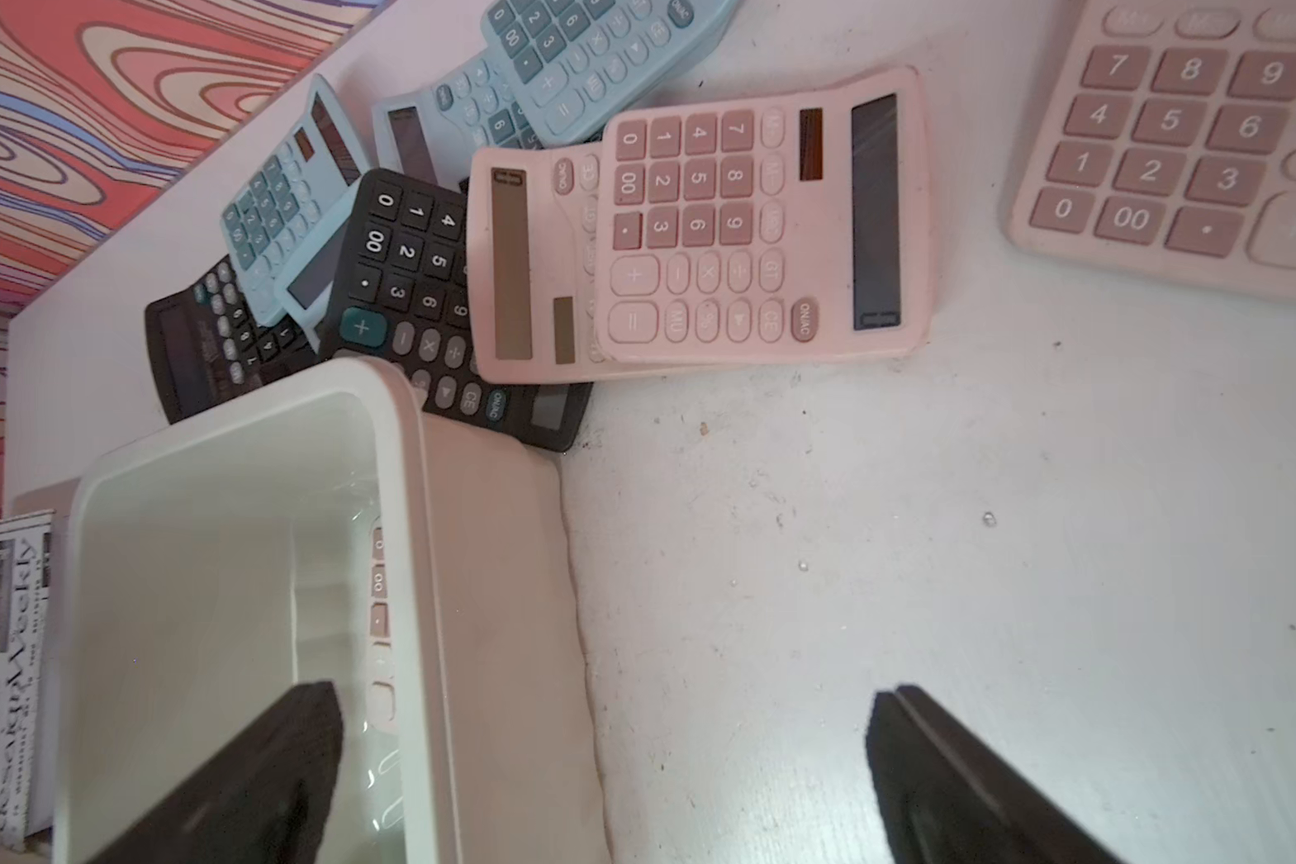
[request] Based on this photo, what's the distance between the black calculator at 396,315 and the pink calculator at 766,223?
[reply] 0.199 m
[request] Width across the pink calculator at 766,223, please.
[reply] 0.147 m
